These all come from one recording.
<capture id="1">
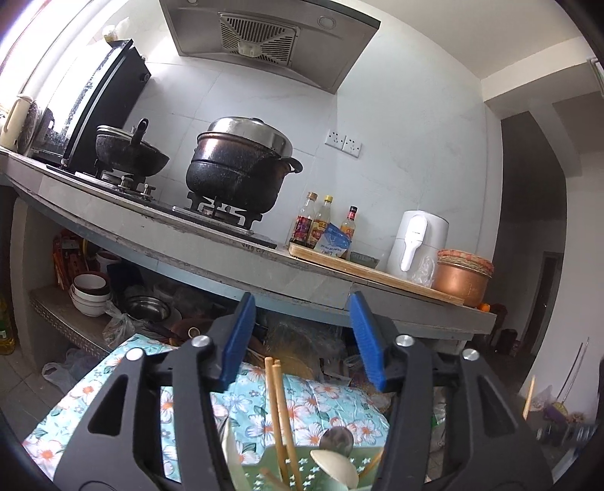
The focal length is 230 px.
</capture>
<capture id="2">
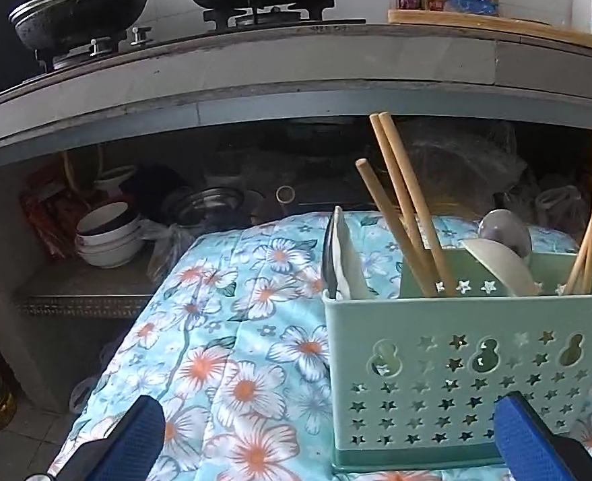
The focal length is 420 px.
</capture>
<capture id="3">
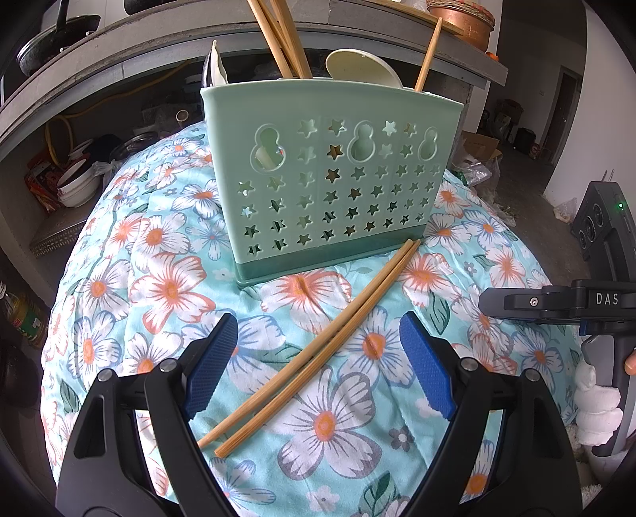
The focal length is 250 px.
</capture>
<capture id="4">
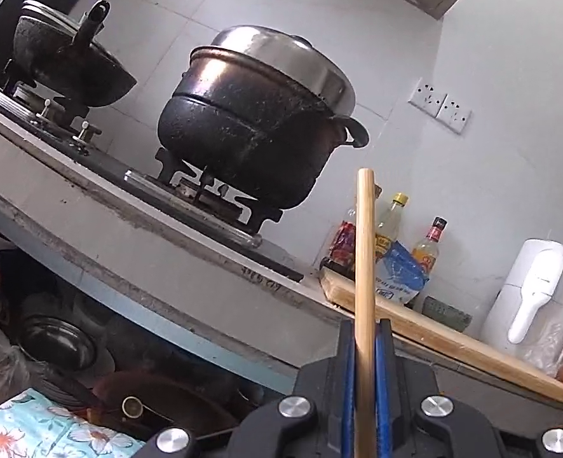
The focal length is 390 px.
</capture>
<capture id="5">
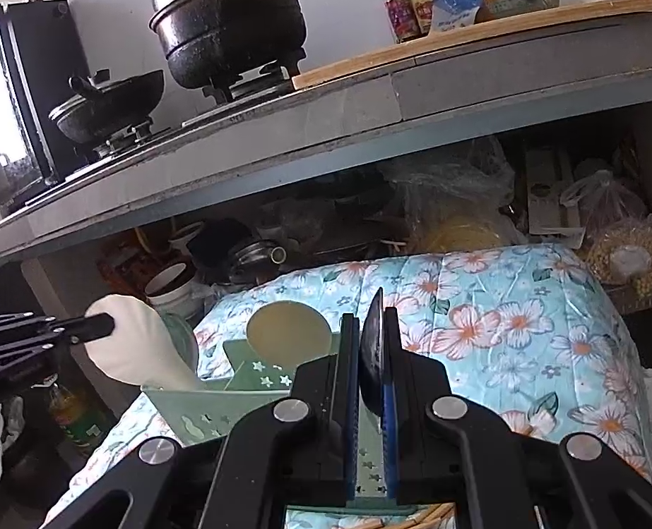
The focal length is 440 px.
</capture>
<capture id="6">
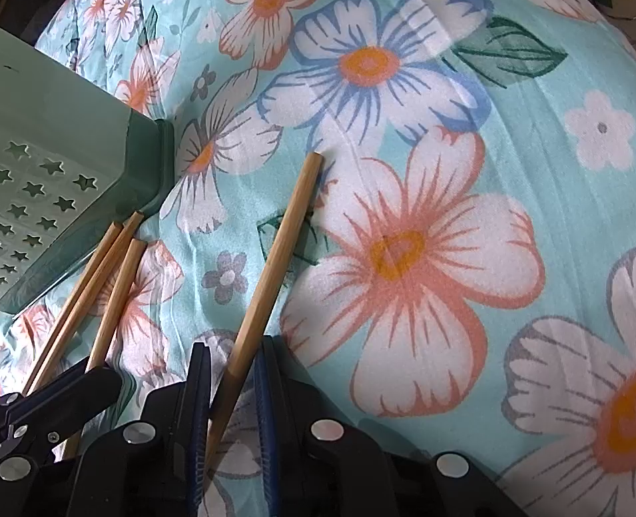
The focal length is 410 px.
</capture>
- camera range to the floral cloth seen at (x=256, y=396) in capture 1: 34.6 centimetres.
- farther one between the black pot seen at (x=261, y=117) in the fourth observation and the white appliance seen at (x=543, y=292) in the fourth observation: The white appliance.
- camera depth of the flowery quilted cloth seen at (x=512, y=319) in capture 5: 42.0 centimetres.
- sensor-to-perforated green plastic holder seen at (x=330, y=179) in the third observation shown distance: 15.2 centimetres.
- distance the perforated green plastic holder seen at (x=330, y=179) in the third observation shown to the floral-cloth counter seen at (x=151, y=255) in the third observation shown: 15.9 centimetres.
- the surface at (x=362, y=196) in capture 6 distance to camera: 10.7 centimetres.
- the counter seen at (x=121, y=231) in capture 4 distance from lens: 35.0 centimetres.
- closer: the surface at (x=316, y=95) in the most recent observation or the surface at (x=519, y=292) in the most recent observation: The surface at (x=519, y=292) in the most recent observation.
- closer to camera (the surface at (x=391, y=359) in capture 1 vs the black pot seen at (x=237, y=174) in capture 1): The surface at (x=391, y=359) in capture 1.
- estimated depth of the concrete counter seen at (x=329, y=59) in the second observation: 44.5 centimetres.
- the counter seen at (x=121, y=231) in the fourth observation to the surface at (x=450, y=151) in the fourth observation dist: 87.1 centimetres.
